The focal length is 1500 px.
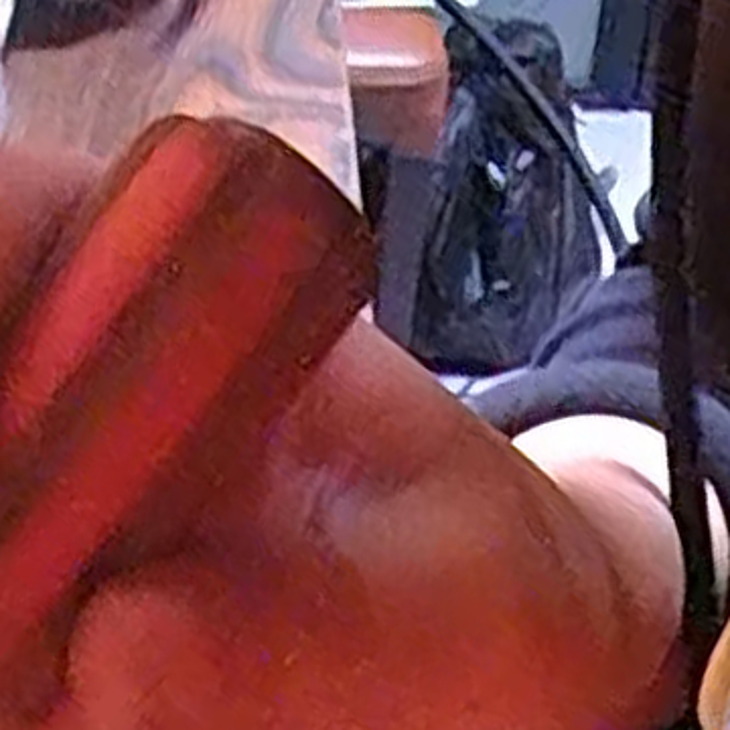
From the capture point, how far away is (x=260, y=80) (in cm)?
41.5

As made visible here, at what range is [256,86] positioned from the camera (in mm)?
413

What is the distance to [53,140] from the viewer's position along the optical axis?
0.381 metres

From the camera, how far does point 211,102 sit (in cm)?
40.4

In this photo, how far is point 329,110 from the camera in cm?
40.1

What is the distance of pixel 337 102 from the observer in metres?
0.405
